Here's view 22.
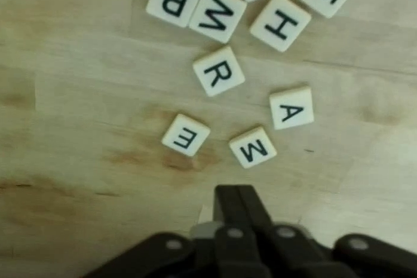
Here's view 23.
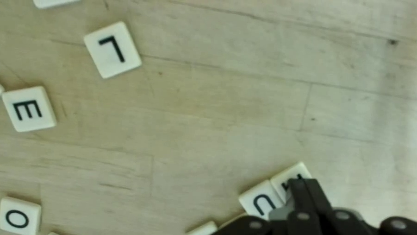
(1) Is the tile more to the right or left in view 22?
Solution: Right
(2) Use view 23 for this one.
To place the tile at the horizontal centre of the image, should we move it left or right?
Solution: Right
